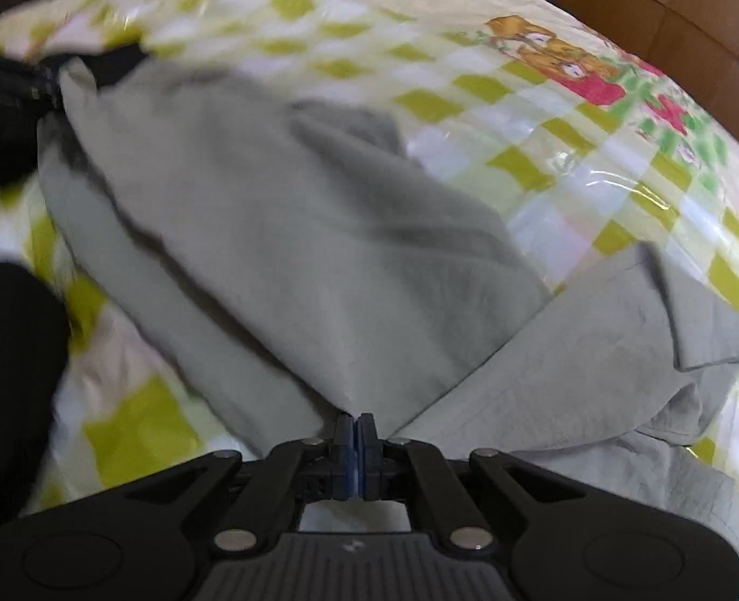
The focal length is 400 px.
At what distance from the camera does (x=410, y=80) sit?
0.369 metres

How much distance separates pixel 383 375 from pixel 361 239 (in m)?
0.080

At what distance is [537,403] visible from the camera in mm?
174

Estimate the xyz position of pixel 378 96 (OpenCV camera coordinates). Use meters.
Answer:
(0.009, -0.187, 0.336)

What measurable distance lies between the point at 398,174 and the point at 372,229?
3.9cm

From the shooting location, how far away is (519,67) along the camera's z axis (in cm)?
44.8

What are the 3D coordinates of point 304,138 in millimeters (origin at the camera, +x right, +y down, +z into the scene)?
(-44, -112, 259)

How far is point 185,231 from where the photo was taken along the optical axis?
218 mm

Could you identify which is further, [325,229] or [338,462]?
[325,229]

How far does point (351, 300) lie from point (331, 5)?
53.3 centimetres

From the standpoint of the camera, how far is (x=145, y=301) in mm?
201

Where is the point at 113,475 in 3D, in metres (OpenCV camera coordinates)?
(-0.120, 0.080, 0.148)

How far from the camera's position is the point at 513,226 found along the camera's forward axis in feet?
0.856

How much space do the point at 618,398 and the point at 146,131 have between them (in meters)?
0.386

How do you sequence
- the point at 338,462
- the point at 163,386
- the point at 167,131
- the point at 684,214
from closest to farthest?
the point at 338,462
the point at 163,386
the point at 167,131
the point at 684,214

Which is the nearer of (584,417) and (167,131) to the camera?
(584,417)

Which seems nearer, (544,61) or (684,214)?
(684,214)

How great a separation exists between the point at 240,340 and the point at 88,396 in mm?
91

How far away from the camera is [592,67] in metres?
0.547

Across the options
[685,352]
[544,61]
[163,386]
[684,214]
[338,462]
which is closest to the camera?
[338,462]

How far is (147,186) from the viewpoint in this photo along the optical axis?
0.238m

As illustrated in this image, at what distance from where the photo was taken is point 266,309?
19.4 centimetres

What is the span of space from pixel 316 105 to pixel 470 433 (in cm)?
25.8
